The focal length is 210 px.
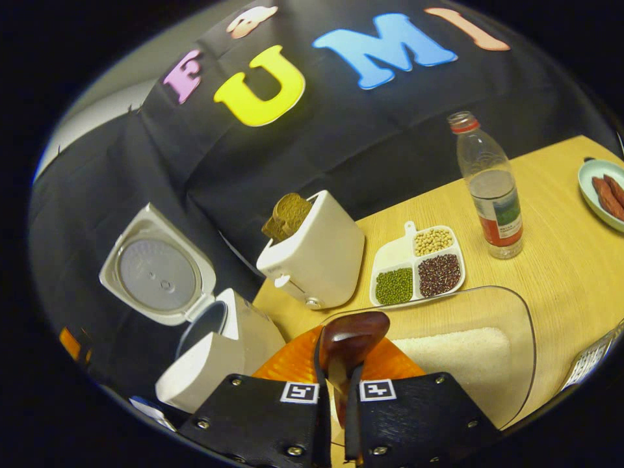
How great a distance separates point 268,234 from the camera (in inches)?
15.14

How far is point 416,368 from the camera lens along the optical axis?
0.238 feet

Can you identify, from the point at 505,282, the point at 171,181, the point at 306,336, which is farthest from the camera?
the point at 171,181

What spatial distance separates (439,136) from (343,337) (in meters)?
0.572

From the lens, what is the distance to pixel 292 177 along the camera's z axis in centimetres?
63.8

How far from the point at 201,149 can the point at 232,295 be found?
654mm

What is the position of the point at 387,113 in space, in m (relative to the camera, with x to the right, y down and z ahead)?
(0.184, -0.359, 0.433)

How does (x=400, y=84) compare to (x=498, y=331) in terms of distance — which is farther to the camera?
(x=400, y=84)

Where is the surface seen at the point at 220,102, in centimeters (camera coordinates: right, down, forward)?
(-34.4, -52.1, 54.4)

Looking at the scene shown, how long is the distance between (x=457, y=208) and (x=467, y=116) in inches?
10.79

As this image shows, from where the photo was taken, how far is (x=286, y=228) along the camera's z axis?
0.365 meters

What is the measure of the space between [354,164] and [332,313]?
0.442 meters

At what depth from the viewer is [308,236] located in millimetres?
341

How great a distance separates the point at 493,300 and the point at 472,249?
110 mm

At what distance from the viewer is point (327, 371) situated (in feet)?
0.282

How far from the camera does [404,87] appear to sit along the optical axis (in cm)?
36.9

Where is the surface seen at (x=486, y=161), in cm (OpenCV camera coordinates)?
(16.8, -8.4, 14.1)

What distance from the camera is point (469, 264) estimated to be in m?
0.244

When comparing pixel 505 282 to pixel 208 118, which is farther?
pixel 208 118

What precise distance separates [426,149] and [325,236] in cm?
38.5

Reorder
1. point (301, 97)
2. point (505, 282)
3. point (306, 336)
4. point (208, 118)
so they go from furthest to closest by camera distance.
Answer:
point (208, 118) > point (301, 97) > point (505, 282) > point (306, 336)

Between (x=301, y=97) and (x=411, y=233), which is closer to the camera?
(x=411, y=233)

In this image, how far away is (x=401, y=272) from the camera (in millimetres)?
326
